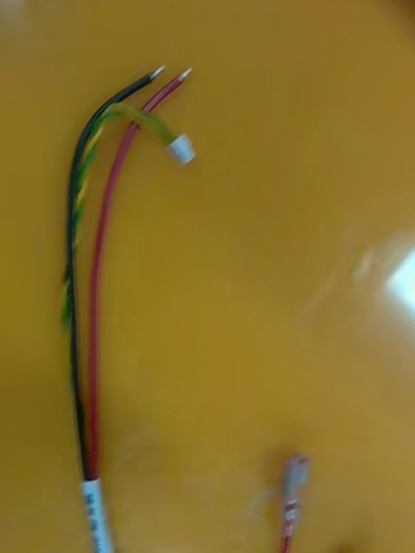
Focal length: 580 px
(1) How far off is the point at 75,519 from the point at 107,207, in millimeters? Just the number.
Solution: 80
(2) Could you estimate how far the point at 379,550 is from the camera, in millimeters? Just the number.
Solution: 154
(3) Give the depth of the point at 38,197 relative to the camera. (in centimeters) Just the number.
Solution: 13.5
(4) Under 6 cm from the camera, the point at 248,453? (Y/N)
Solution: N
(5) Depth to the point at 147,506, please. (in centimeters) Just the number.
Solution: 14.6
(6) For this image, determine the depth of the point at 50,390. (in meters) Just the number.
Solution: 0.140
